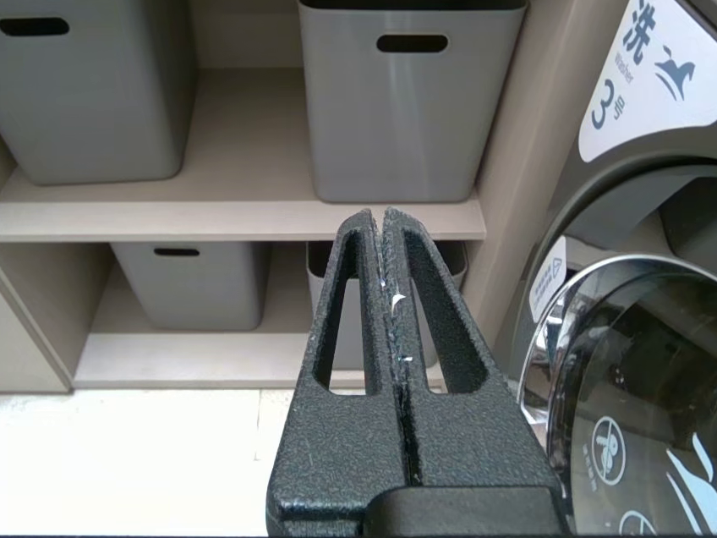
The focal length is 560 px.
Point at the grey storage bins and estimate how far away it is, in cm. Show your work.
Pixel: (413, 83)
Opposite edges: (305, 80), (504, 80)
Span in pixels = 504 - 305 = 199 px
Physical span ≈ 23.7 cm
Depth = focal length · physical span / span in pixels = 560 · 23.7 / 199 = 66.7 cm
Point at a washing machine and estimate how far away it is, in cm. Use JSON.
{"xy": [703, 362], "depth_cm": 36.1}
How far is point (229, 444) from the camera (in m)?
1.027
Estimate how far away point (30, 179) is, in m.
0.830
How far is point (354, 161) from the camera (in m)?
0.755
